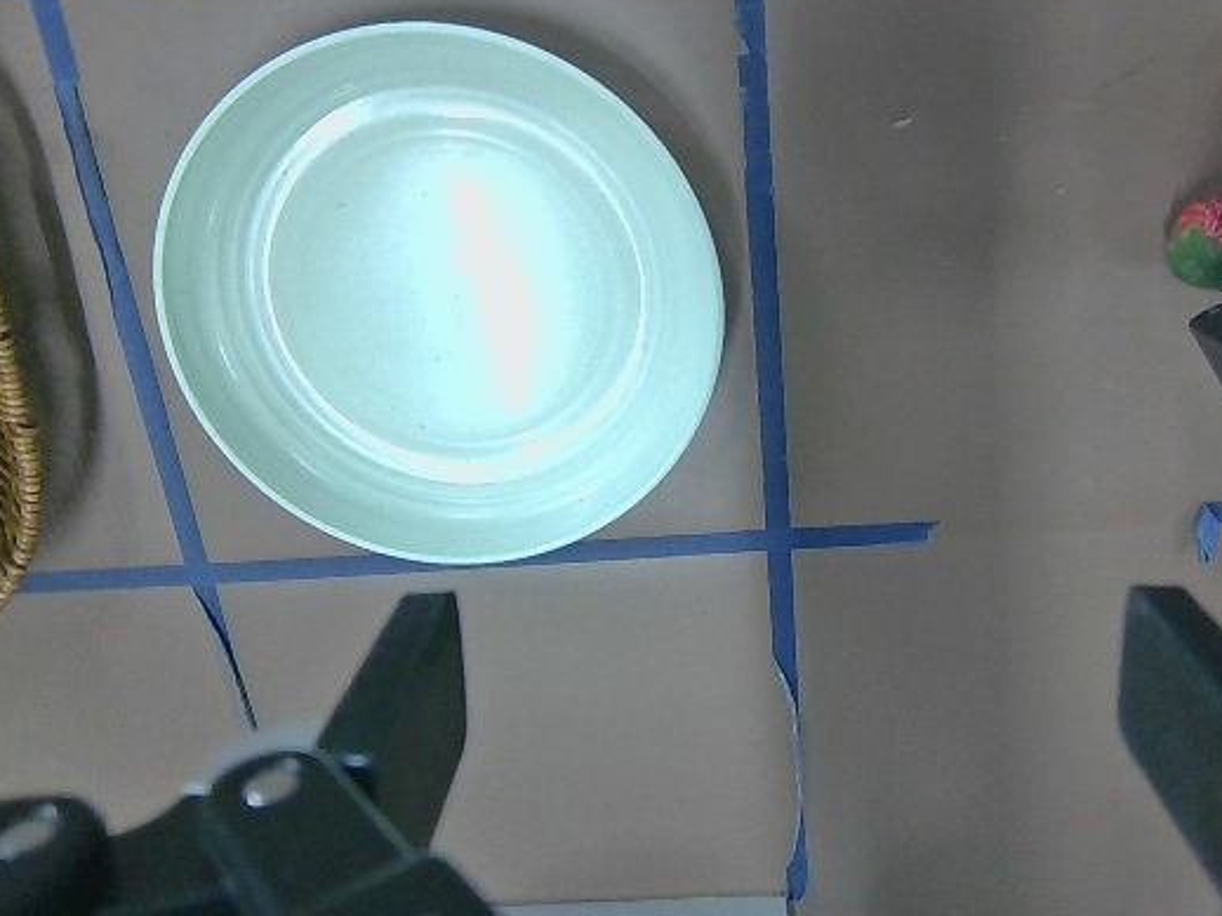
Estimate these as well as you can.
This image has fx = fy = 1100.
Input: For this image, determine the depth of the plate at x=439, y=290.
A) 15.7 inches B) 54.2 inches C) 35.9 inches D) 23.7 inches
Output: A
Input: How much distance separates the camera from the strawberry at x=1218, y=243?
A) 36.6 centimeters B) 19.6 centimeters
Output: A
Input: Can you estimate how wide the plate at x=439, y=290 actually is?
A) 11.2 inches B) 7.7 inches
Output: B
